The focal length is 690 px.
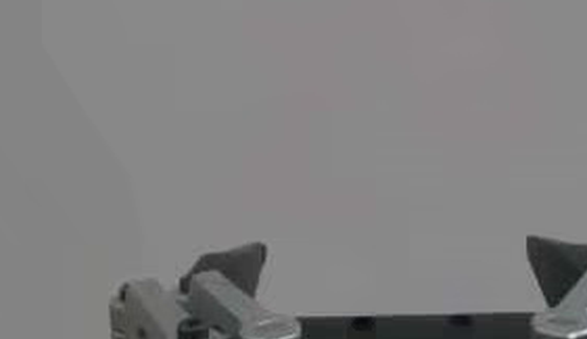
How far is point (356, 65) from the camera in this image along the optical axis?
2.023 ft

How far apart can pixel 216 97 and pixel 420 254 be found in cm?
23.3

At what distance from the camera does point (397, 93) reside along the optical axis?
0.61 m

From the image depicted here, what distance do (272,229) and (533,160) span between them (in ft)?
0.79

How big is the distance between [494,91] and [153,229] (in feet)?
1.09

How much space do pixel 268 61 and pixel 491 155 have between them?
0.22 meters

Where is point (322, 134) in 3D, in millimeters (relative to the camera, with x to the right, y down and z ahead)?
(28, -32, 624)

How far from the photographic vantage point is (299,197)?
0.63m

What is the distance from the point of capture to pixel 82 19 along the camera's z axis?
2.169ft

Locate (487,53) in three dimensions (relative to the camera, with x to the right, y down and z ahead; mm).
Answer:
(174, -104, 596)

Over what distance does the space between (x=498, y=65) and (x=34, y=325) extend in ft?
1.59

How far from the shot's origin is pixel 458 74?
23.68 inches

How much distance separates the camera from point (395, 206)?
61.4 cm

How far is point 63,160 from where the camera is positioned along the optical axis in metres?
0.67

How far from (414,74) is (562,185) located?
0.16 meters

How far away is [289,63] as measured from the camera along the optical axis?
0.63 m

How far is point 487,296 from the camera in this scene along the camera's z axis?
602mm

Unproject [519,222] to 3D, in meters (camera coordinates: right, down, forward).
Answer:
(0.200, 0.047, 0.596)
